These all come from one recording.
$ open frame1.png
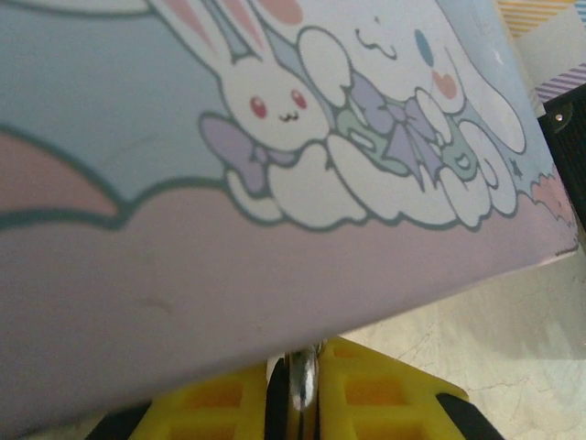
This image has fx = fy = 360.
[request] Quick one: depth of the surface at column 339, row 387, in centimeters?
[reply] Around 7cm.
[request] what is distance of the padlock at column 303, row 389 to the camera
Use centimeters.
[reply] It's 6cm away.
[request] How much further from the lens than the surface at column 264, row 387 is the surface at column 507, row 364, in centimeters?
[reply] By about 14cm.
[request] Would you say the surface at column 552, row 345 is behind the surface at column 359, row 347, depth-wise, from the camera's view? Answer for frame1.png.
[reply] Yes.
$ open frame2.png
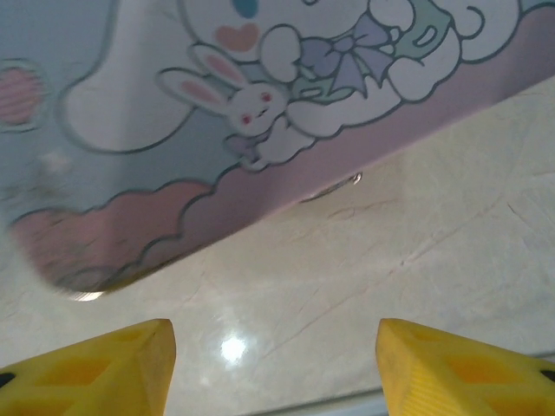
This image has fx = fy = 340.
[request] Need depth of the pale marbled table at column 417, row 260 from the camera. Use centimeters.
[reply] Looks like 16cm.
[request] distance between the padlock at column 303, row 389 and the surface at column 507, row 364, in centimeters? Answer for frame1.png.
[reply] Roughly 20cm in a straight line.
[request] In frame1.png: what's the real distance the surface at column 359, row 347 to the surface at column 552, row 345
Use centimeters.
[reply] Roughly 26cm.
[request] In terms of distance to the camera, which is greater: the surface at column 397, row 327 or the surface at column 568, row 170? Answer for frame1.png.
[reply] The surface at column 568, row 170, I'd say.
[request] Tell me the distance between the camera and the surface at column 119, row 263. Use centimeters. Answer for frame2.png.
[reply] Approximately 8cm.
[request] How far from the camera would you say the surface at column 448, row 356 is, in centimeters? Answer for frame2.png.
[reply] I'd say 7cm.
